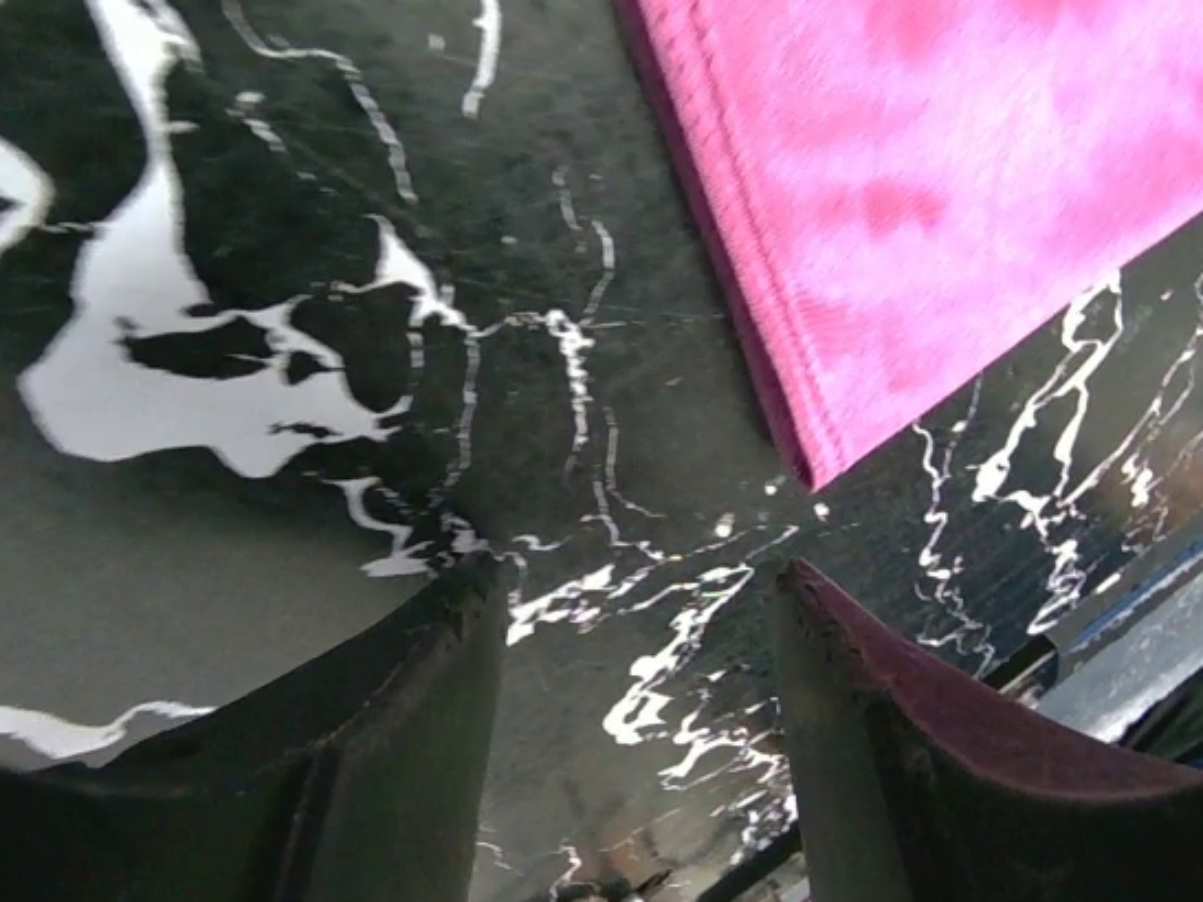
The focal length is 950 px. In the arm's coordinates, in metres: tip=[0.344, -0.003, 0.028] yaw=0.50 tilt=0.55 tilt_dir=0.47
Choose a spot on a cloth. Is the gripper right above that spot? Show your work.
Cloth: at (973, 91)
Where the gripper would land: (596, 511)
Error right in the image ≈ 0.062 m
Error up in the image ≈ 0.056 m
Image right, in the arm's axes = (cos(yaw), sin(yaw)) = (cos(0.50), sin(0.50)) = (0.878, 0.479)
Image up, in the arm's axes = (-sin(yaw), cos(yaw)) = (-0.479, 0.878)
Move = error right × image right + error up × image up = 0.062 × (0.878, 0.479) + 0.056 × (-0.479, 0.878) = (0.028, 0.079) m
New position = tip + move = (0.344, -0.003) + (0.028, 0.079) = (0.372, 0.076) m
Length of the move = √(0.028² + 0.079²) = 0.084 m
Lined up (within 0.02 m)? 0.084 ≥ 0.02, so no
